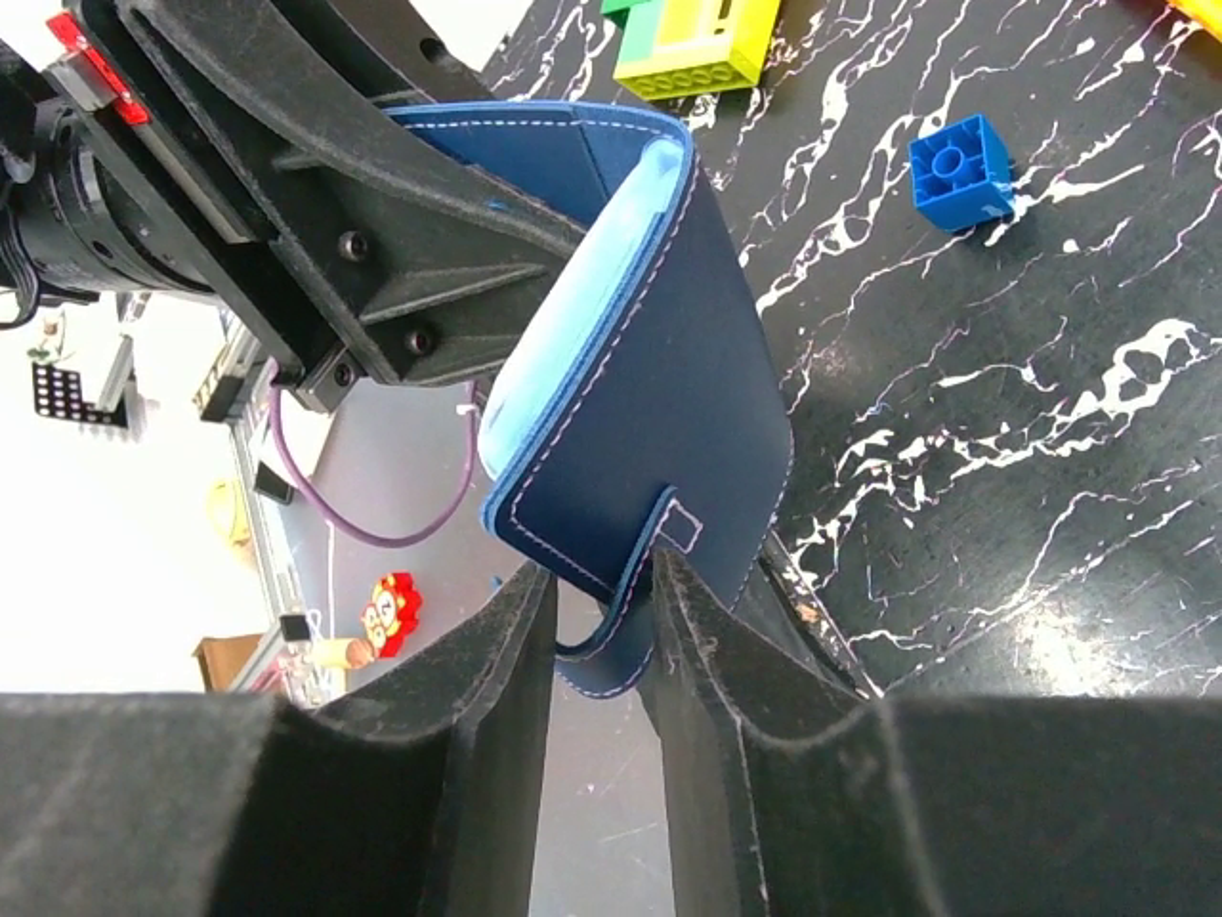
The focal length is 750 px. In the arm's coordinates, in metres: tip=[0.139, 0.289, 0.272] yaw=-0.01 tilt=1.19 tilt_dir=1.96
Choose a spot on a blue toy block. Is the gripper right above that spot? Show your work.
Blue toy block: at (953, 170)
Where the gripper would land: (604, 565)
Offset right in the image ≈ 0.006 m
Offset up in the image ≈ 0.177 m
Image right, in the arm's axes = (cos(yaw), sin(yaw)) = (cos(-0.01), sin(-0.01)) = (1.000, -0.010)
Image up, in the arm's axes = (-sin(yaw), cos(yaw)) = (0.010, 1.000)
Move = offset right · image right + offset up · image up = 0.006 · (1.000, -0.010) + 0.177 · (0.010, 1.000) = (0.008, 0.177) m
Target = tip + move = (0.139, 0.289) + (0.008, 0.177) = (0.147, 0.466) m
Distance to move = √(0.008² + 0.177²) = 0.177 m
Lined up (within 0.02 m)? 0.177 ≥ 0.02, so no
